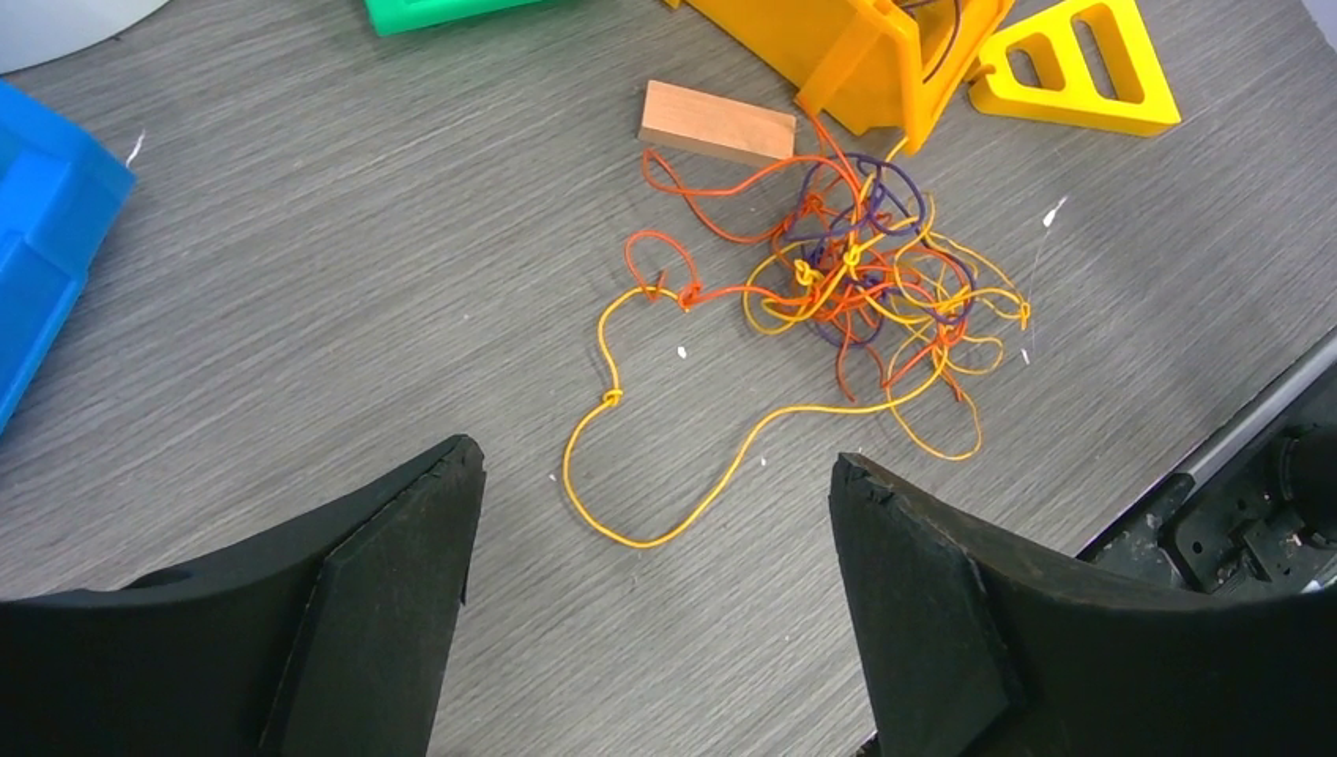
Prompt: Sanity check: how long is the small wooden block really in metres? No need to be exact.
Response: 0.08

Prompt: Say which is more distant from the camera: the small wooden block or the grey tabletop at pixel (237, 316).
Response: small wooden block

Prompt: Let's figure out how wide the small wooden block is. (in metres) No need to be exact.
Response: 0.03

